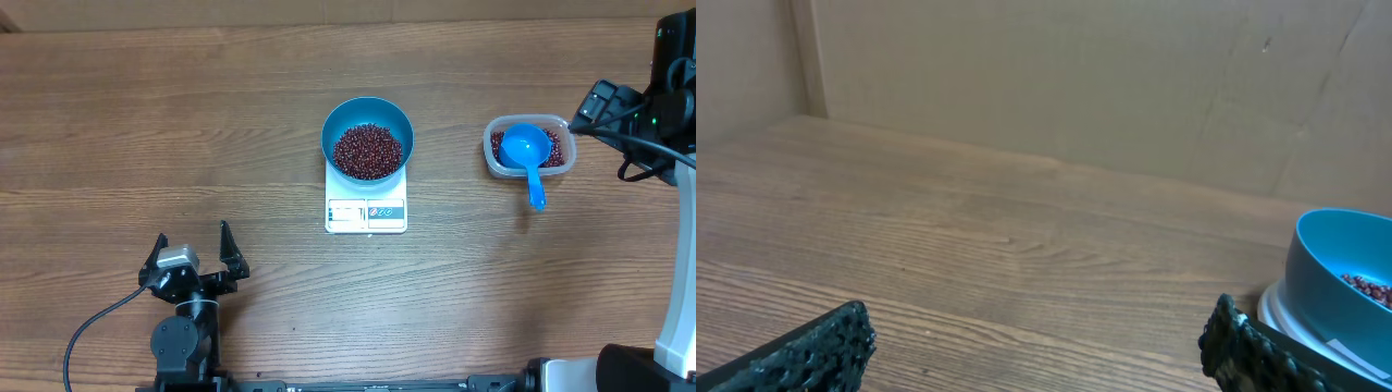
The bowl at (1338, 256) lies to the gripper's right.
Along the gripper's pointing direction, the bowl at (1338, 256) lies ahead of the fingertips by 0.22 metres.
